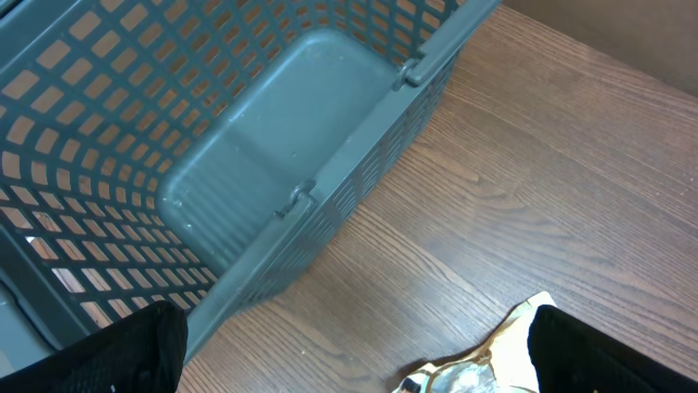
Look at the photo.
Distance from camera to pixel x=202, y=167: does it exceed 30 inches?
No
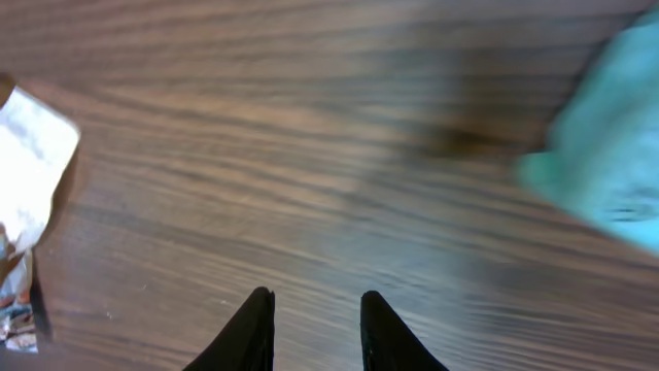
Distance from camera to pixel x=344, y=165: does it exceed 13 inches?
No
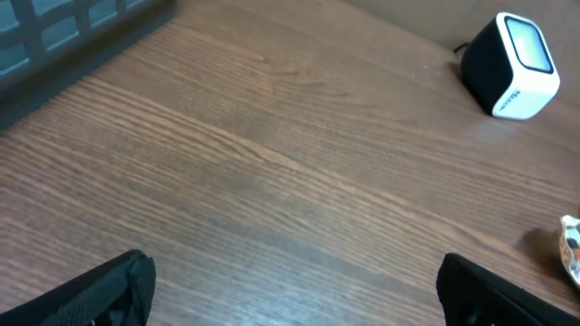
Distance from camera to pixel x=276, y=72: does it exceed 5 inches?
Yes
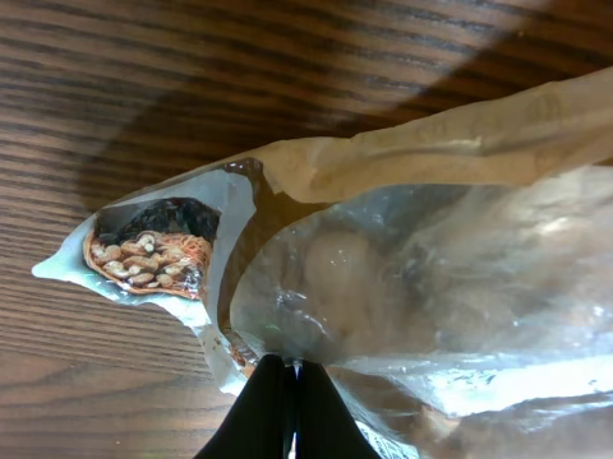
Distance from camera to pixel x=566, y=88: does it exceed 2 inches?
Yes
